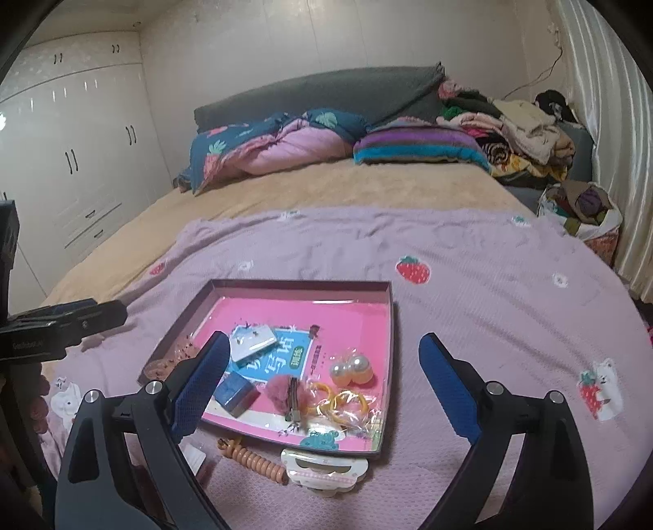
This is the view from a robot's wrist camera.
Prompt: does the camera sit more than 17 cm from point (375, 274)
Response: Yes.

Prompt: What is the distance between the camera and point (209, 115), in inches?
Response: 70.5 in from the camera.

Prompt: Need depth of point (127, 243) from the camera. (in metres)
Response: Roughly 0.833 m.

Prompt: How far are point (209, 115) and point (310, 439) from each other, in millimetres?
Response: About 2449 mm.

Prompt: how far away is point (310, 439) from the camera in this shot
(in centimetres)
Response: About 20.6 cm.

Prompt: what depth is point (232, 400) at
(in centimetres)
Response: Around 22.8 cm.

